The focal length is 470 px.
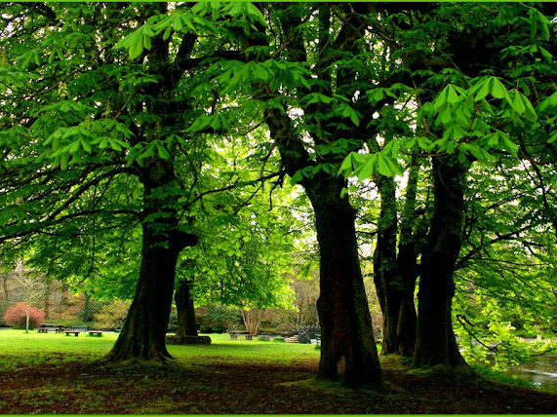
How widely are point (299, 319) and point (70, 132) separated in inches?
1459

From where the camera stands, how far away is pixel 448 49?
26.0 feet

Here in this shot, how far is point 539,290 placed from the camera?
45.7 feet

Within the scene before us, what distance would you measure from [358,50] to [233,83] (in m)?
4.59

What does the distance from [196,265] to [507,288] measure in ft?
37.4

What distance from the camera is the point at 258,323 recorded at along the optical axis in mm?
34107

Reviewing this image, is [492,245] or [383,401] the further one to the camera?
[492,245]

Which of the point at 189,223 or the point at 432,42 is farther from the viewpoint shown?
the point at 189,223

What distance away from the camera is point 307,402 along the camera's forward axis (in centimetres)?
673

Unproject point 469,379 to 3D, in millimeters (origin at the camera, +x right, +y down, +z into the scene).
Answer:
(4068, 3642, 9960)

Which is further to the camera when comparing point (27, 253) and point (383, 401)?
point (27, 253)

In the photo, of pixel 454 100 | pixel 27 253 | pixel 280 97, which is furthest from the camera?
pixel 27 253

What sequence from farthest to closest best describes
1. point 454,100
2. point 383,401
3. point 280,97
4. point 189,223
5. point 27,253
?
1. point 27,253
2. point 189,223
3. point 383,401
4. point 280,97
5. point 454,100

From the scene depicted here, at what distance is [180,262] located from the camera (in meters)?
17.4

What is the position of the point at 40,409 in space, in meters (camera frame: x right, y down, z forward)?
(-2.96, 2.51, 5.96)

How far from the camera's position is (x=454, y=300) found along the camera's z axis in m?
15.9

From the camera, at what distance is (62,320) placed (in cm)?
3985

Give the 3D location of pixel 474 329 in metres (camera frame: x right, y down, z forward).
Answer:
(6.74, 4.18, 16.09)

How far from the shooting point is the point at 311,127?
22.2ft

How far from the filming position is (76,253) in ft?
40.9

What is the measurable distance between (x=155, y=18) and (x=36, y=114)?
309cm

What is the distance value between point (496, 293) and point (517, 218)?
8.30 ft

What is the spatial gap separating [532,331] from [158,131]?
15.1 metres
